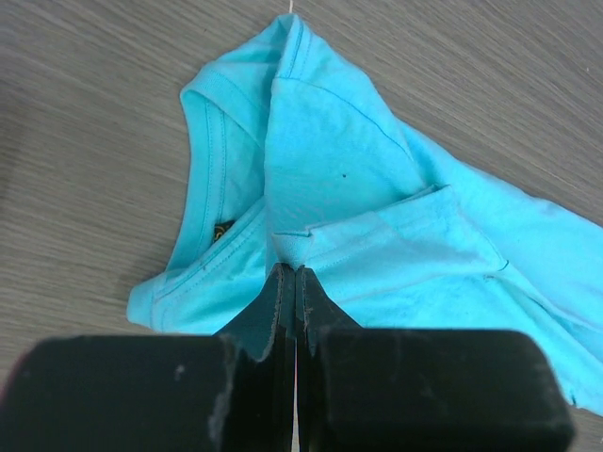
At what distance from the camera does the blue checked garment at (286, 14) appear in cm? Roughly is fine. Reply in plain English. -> I can't spot any blue checked garment.
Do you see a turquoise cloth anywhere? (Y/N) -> Y
